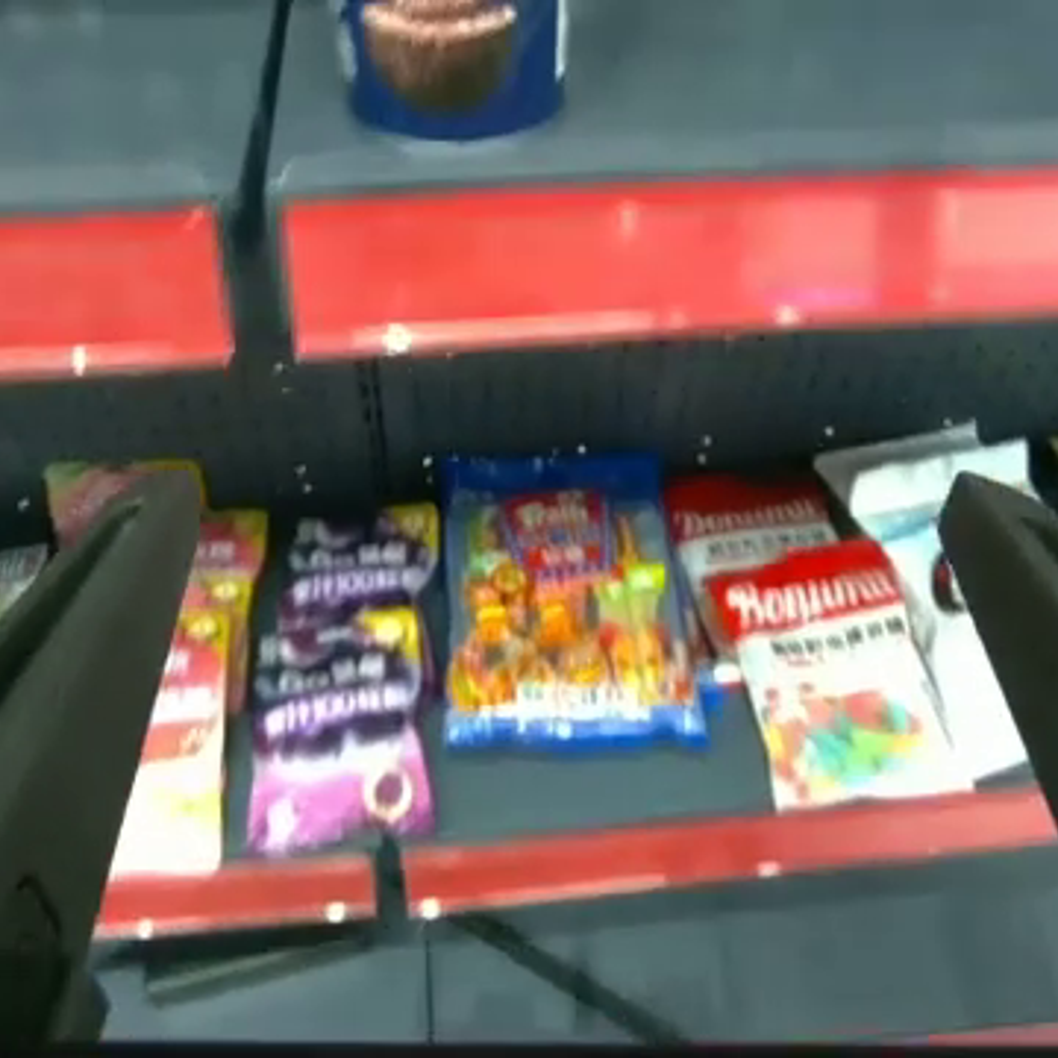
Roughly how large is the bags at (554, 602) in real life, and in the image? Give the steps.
Actual size: about 15.6 cm
Edges: (448, 602), (686, 602)
Size in the image = 686 - 448 = 238 px
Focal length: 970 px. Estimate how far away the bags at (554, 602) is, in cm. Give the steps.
Depth = focal length * actual size / size in the image = 970 * 15.6 / 238 = 63.6 cm
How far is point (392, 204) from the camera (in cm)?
25.7
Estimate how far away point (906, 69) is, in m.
0.30
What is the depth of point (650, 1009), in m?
0.86
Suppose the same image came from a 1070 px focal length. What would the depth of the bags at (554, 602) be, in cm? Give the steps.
Depth = focal length * actual size / size in the image = 1070 * 15.6 / 238 = 70.1 cm
